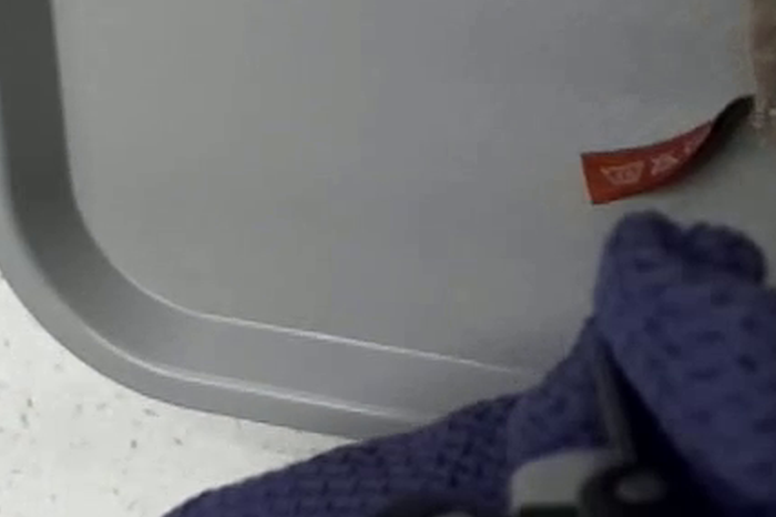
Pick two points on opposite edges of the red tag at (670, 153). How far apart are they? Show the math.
Physical size ≈ 3.7 cm
Edges: (585, 185), (738, 129)
Size in pixels = √((738 − 585)² + (185 − 129)²) = 163 px
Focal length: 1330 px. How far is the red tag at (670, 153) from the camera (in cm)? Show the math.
Distance from the camera = focal length × physical size / size in pixels = 1330 × 3.7 / 163 = 30.2 cm
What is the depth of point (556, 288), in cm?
32.7
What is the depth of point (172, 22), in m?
0.318
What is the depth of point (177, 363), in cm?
35.1
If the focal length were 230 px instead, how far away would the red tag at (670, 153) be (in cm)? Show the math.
Distance from the camera = focal length × physical size / size in pixels = 230 × 3.7 / 163 = 5.2 cm
